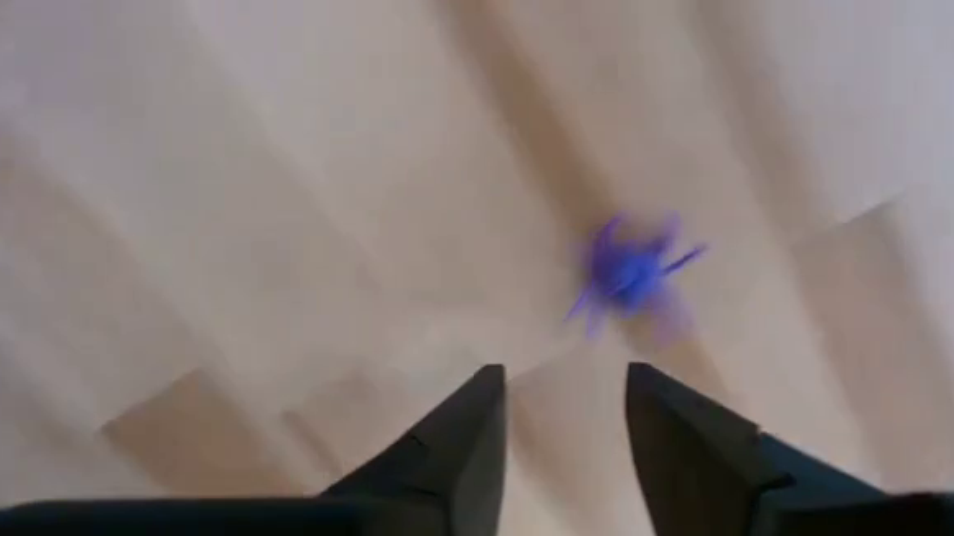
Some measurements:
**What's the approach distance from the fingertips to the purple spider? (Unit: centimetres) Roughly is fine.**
3 cm

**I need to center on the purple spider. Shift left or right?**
Right

